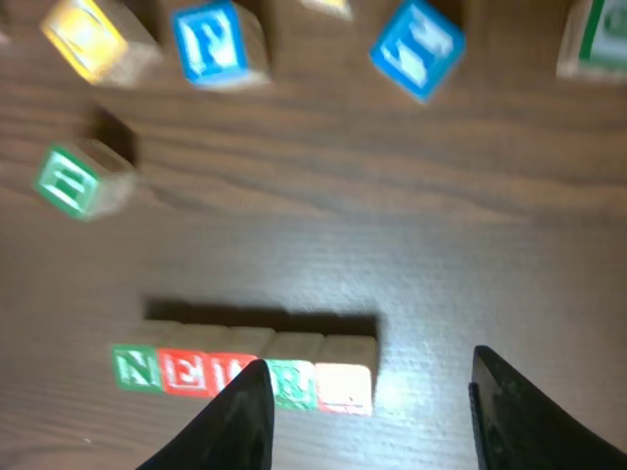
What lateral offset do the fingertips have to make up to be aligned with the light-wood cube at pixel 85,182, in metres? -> 0.141 left
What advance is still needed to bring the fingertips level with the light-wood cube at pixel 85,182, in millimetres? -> 134
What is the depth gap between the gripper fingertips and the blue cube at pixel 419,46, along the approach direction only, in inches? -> 4.7
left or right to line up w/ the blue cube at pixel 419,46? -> right
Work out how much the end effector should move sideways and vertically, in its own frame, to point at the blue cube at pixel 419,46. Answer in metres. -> 0.024 right, 0.069 up
